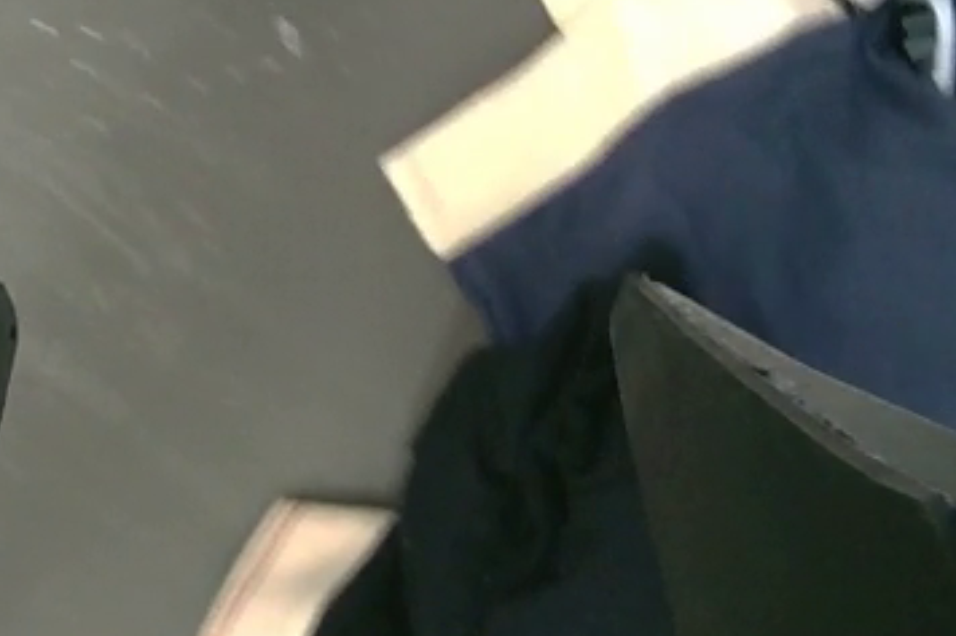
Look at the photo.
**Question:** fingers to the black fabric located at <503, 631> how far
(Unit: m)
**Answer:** 0.144 metres.

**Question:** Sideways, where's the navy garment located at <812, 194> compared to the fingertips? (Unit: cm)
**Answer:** 13.4 centimetres to the right.

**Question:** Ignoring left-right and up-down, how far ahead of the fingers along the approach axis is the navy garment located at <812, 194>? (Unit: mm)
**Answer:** 97 millimetres.

